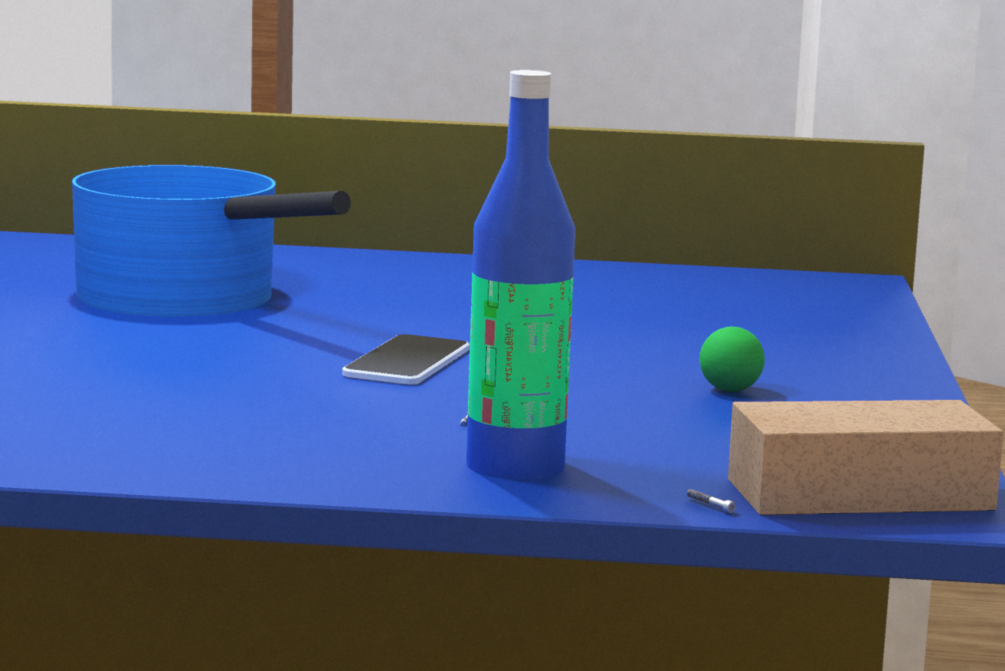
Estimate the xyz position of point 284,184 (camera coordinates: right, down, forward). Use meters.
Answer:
(-0.243, -0.169, 2.500)

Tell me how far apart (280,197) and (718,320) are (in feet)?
1.504

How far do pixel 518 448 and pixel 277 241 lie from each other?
90.1 centimetres

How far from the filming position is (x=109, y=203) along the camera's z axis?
214.2cm

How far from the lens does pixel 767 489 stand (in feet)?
5.294

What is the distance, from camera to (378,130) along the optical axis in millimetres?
2478

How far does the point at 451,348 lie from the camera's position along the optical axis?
203.9cm

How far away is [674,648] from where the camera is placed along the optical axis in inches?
102.11

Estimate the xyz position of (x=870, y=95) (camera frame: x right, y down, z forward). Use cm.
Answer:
(49.7, -32.4, 302.4)

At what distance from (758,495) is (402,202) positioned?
0.961m

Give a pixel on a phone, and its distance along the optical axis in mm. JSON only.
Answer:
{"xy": [406, 359], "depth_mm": 1993}

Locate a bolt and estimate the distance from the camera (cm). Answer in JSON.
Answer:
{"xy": [712, 500], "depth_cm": 162.7}

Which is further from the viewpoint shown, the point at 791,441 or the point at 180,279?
the point at 180,279

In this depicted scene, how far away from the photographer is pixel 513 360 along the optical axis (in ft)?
5.447

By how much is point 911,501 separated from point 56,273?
41.22 inches

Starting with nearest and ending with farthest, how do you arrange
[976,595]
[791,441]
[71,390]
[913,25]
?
1. [791,441]
2. [71,390]
3. [913,25]
4. [976,595]

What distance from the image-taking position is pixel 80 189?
85.46 inches

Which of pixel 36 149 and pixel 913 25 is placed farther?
pixel 913 25

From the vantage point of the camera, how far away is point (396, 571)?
102.22 inches
